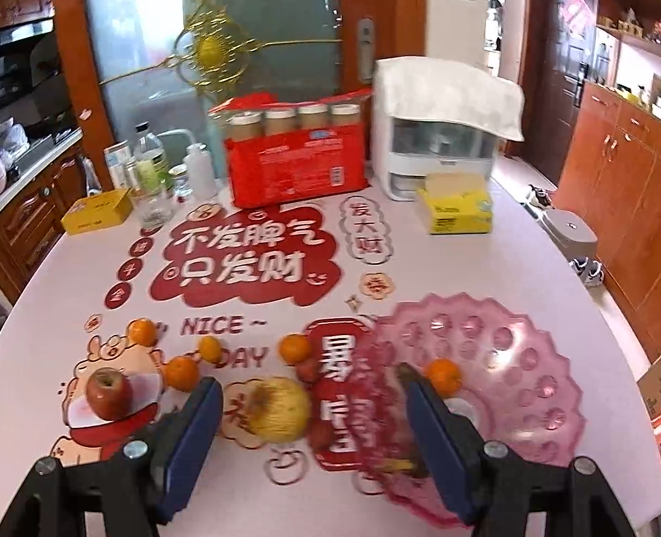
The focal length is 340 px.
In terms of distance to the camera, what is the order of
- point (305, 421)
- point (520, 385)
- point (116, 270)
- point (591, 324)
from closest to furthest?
point (305, 421)
point (520, 385)
point (591, 324)
point (116, 270)

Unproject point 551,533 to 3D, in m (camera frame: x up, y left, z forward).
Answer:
(-0.066, -0.059, 0.051)

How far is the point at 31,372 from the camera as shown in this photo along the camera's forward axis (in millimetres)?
358

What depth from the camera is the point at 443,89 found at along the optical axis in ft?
1.71

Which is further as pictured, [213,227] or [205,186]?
[205,186]

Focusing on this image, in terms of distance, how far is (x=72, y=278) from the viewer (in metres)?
0.52

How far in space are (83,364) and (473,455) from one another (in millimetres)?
517

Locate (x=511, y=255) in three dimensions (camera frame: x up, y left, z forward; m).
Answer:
(0.030, -0.339, 0.560)

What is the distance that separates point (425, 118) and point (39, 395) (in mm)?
776

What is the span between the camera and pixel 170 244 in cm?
59.0

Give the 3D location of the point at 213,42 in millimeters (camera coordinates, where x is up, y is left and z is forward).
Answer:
(515, 251, 590)

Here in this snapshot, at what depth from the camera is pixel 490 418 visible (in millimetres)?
331

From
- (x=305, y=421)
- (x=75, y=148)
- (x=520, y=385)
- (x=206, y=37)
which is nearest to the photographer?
(x=305, y=421)

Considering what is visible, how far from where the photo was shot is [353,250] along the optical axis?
564 mm

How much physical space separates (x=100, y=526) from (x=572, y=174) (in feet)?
8.36

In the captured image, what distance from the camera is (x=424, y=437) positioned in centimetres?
9.1

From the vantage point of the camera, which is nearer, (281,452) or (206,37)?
(281,452)

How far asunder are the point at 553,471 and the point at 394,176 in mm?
630

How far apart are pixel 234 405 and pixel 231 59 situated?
702 mm

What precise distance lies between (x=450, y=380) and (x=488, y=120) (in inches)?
19.03

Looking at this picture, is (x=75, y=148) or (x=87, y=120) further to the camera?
(x=75, y=148)

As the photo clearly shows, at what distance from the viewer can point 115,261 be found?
0.56 meters

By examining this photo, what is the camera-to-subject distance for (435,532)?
0.794ft
